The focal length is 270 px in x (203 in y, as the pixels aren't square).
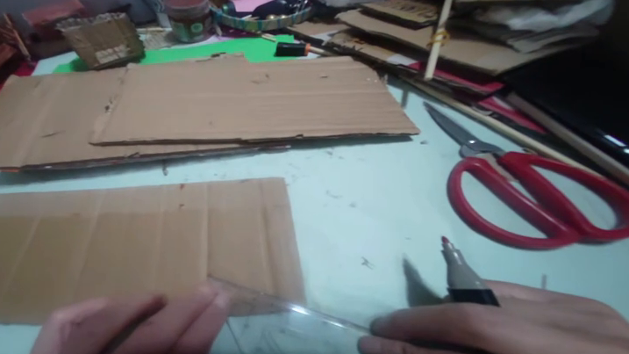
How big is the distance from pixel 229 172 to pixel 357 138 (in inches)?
4.24

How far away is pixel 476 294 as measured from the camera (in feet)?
0.474

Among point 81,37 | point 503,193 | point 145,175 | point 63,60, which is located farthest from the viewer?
point 63,60

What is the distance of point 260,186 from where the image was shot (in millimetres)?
202

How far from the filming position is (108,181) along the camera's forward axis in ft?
0.632

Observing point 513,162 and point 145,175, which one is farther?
point 513,162

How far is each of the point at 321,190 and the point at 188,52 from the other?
31.2cm

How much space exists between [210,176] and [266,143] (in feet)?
0.190

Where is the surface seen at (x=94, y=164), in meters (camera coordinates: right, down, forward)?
(-0.176, -0.014, 0.183)

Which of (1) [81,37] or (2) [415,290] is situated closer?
(2) [415,290]

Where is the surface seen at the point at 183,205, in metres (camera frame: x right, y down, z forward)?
(-0.094, 0.028, 0.183)

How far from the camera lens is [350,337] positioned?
0.505ft

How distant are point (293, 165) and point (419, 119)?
0.405 feet

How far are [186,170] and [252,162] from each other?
57 millimetres

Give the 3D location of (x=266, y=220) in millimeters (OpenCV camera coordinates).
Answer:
(-32, 40, 188)

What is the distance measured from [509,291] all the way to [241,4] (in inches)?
18.99

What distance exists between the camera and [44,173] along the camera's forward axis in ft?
0.630

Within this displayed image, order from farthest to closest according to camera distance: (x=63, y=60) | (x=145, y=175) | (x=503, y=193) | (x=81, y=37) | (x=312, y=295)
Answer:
(x=63, y=60)
(x=81, y=37)
(x=503, y=193)
(x=145, y=175)
(x=312, y=295)

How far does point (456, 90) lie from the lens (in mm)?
275

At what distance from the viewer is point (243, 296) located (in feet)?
0.505

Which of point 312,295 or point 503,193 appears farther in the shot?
point 503,193

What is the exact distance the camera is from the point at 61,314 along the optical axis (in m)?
0.104

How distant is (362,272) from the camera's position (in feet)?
0.585
